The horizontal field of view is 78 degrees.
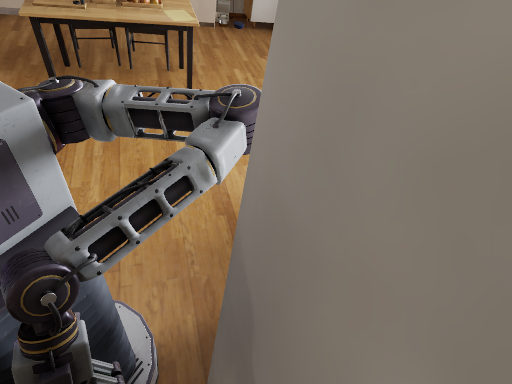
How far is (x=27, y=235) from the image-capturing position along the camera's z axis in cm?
60.5

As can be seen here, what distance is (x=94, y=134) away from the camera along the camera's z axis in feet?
2.023

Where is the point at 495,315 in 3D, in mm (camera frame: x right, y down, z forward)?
(88, 45, 115)

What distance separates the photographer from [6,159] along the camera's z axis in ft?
1.638

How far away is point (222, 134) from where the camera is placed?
1.671 feet

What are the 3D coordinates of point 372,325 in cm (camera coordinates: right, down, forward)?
(6.9, 7.9, 18.6)

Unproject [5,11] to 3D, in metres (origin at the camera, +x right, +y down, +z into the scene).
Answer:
(-3.056, -2.202, 3.824)

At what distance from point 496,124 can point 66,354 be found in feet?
1.589

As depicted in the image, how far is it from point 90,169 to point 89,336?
5.878 ft

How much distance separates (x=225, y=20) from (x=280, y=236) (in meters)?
5.182

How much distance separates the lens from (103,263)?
403 millimetres

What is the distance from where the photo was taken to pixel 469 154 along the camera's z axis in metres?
0.119

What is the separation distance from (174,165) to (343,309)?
350 millimetres

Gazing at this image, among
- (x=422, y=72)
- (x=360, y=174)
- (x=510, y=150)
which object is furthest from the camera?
(x=360, y=174)

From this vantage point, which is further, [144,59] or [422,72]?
[144,59]

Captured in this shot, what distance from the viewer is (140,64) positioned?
3524 mm

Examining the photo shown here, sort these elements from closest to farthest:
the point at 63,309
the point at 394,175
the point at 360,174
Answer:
the point at 394,175, the point at 360,174, the point at 63,309

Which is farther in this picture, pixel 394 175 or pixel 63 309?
pixel 63 309

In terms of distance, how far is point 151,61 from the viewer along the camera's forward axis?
3612 millimetres

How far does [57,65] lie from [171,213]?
143.20 inches

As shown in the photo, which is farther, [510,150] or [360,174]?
[360,174]

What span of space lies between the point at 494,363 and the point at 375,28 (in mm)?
156

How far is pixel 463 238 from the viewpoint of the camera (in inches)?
4.90
